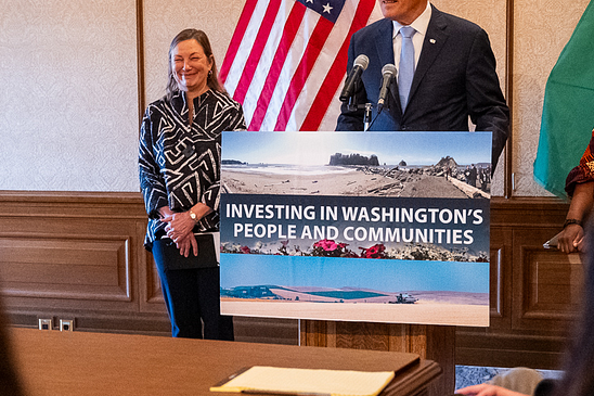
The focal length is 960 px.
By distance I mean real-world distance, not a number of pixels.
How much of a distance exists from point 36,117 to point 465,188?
3465 mm

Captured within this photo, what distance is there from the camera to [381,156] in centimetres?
302

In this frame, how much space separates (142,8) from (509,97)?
210 cm

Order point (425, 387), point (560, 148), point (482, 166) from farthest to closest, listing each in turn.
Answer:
point (560, 148)
point (482, 166)
point (425, 387)

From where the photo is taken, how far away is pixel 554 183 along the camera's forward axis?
4.44m

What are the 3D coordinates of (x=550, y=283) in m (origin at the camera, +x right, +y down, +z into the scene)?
(1.26, 0.43, 4.74)

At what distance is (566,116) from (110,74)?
8.47 feet

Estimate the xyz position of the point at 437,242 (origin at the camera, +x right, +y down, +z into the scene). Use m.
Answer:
(0.44, 0.14, 2.99)

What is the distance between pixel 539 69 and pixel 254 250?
87.7 inches

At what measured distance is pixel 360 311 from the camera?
3098 mm

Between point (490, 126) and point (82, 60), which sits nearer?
point (490, 126)

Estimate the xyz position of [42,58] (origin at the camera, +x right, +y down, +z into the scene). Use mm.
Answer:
(-1472, -809, 5692)

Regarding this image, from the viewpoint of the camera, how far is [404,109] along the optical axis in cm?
356

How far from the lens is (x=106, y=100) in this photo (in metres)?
5.56

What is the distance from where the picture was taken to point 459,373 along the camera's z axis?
4.75 metres

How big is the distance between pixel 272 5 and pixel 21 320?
2560 millimetres

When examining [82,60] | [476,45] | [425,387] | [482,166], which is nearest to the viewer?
[425,387]

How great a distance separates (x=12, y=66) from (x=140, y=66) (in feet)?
2.77

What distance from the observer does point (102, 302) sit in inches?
221

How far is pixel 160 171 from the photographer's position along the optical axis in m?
3.86

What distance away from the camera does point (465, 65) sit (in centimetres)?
352

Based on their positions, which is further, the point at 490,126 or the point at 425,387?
the point at 490,126

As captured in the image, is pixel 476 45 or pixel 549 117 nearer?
pixel 476 45
